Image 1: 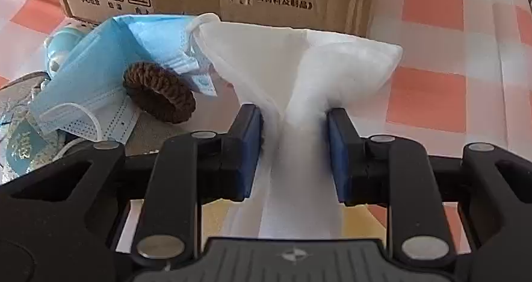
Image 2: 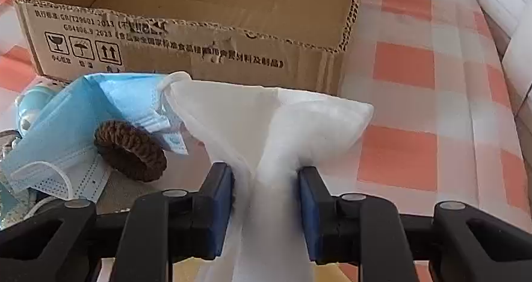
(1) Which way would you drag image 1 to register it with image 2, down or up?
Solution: down
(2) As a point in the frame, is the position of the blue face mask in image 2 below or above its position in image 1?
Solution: below
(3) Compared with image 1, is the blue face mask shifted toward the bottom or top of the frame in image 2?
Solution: bottom
